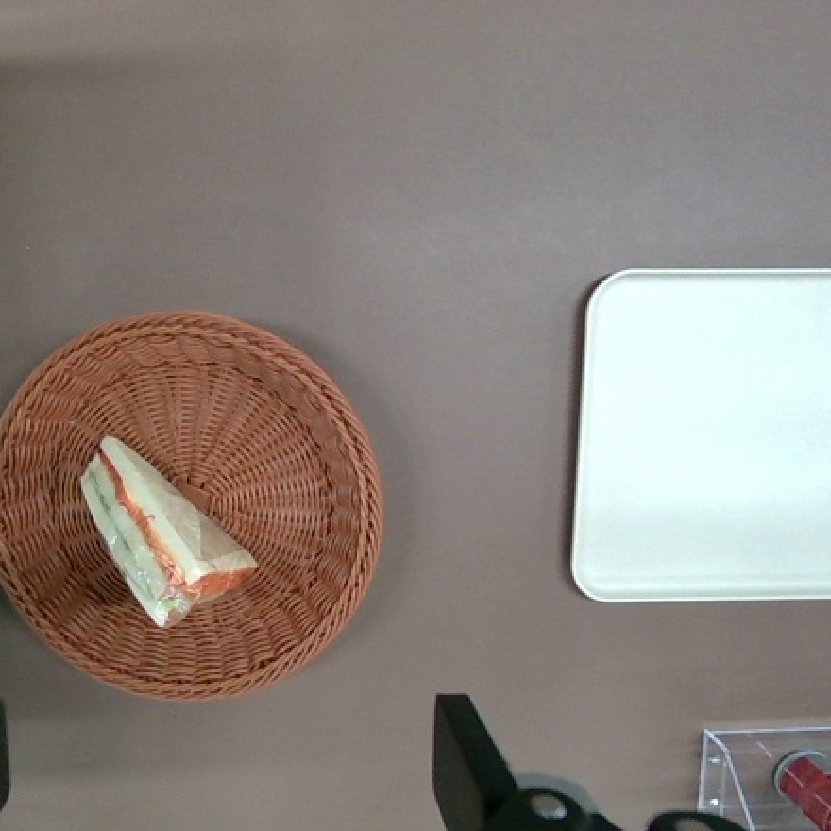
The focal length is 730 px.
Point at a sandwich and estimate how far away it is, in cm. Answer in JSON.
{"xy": [180, 561], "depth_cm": 47.9}
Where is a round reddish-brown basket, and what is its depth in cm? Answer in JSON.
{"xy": [221, 405], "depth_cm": 56.1}
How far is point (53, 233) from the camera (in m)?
0.55
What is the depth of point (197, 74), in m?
0.53
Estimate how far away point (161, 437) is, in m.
0.56
